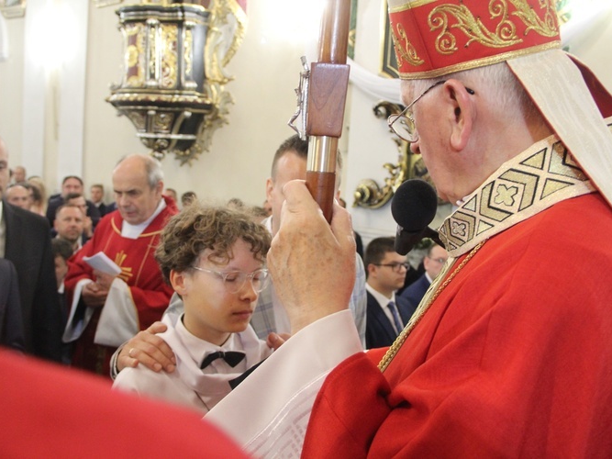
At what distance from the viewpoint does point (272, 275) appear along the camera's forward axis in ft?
4.88

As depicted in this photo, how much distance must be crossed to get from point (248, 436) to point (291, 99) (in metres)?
7.35

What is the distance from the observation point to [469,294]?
4.25 feet

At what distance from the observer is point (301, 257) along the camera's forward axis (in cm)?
144

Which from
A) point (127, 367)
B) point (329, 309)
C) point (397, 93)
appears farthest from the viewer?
point (397, 93)

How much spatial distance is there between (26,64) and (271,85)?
16.3 ft

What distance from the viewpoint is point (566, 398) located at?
3.73ft

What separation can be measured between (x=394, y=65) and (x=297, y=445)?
5865 mm

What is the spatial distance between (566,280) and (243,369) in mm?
1223

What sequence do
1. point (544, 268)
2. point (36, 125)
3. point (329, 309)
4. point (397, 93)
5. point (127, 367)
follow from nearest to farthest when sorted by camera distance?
1. point (544, 268)
2. point (329, 309)
3. point (127, 367)
4. point (397, 93)
5. point (36, 125)

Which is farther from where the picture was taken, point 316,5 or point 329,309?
point 316,5

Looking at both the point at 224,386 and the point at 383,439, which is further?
the point at 224,386

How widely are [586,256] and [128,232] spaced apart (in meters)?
3.75

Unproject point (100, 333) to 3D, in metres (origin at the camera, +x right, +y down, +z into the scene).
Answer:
(-1.05, 0.53, 3.84)

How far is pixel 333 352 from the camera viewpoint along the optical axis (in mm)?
1397

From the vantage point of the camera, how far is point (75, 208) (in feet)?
18.2

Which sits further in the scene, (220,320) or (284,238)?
(220,320)

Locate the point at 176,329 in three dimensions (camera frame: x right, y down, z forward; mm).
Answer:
(-373, 287, 2161)

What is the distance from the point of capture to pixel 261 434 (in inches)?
55.6

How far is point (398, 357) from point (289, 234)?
0.32m

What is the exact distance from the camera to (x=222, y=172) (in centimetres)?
932

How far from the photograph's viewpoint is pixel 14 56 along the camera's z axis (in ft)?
39.4

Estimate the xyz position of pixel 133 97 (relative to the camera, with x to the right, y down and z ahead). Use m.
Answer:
(-2.00, -1.53, 8.69)
